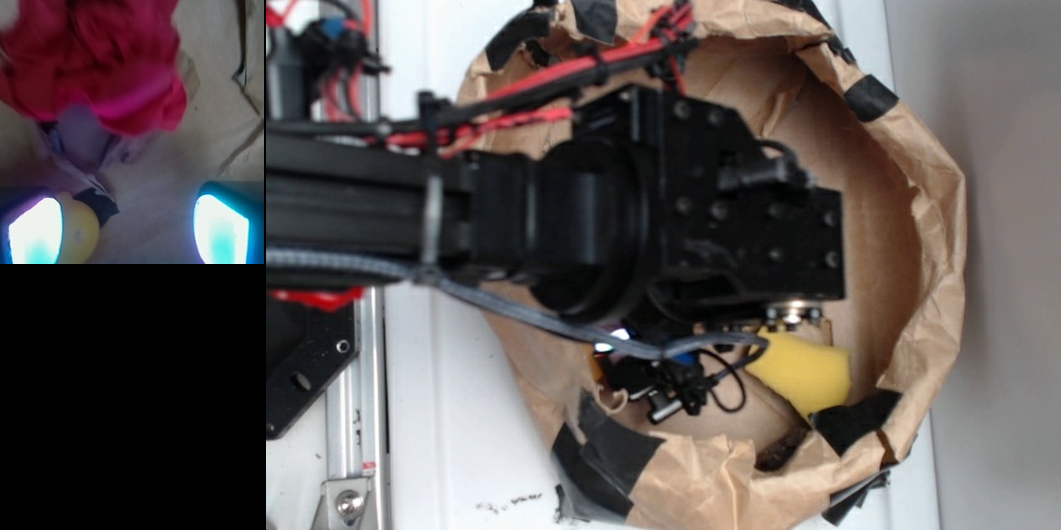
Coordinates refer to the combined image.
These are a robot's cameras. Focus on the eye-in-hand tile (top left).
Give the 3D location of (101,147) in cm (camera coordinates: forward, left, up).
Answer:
(9.1, 1.5, -0.8)

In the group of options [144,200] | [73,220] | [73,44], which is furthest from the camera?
[144,200]

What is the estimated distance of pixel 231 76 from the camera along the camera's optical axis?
0.315ft

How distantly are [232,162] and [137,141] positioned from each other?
0.218 feet

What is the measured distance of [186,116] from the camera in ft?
0.321

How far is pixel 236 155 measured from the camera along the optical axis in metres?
0.109

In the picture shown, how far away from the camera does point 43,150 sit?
7.7 centimetres

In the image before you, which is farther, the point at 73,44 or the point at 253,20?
the point at 253,20

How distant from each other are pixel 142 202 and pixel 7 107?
8.3cm

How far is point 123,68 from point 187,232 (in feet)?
0.311

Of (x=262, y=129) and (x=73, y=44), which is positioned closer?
(x=73, y=44)

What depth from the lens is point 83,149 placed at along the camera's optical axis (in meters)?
0.089

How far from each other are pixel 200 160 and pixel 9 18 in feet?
0.376

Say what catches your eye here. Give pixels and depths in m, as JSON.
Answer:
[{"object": "crumpled red paper ball", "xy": [93, 72], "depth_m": 0.046}, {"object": "yellow duck", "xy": [79, 231], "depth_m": 0.082}]

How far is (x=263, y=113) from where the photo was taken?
10.7 cm

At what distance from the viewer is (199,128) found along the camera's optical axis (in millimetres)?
102

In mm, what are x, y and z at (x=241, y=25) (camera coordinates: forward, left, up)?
(87, -54, 52)

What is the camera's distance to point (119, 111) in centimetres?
4.6
